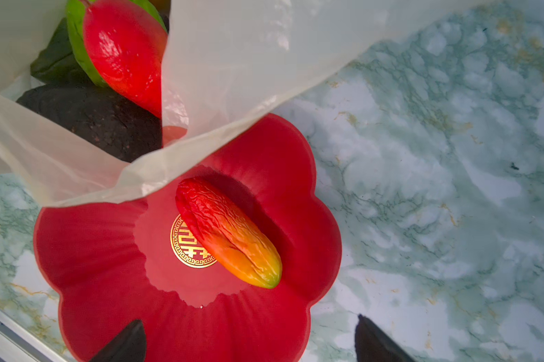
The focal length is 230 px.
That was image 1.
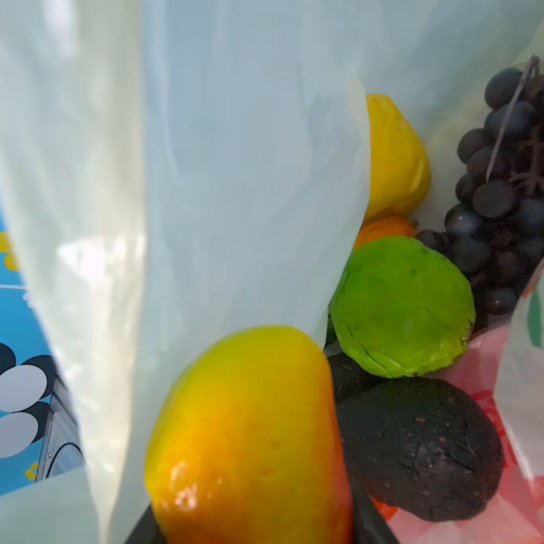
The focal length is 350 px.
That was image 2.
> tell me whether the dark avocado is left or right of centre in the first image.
left
